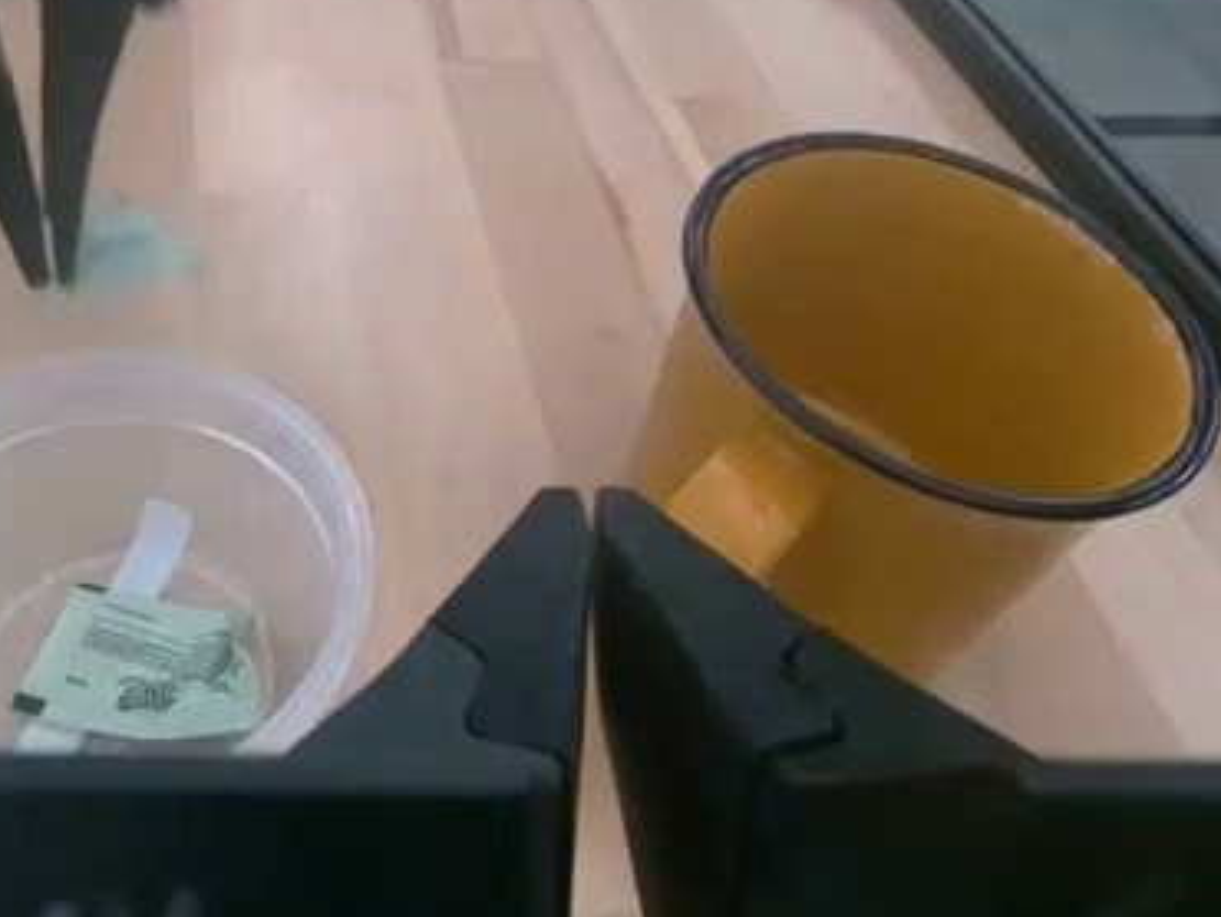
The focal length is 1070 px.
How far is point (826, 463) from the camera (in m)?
0.197
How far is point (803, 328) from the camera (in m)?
0.285
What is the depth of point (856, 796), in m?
0.054
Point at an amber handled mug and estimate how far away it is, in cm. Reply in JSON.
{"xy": [932, 400], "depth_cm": 28.8}
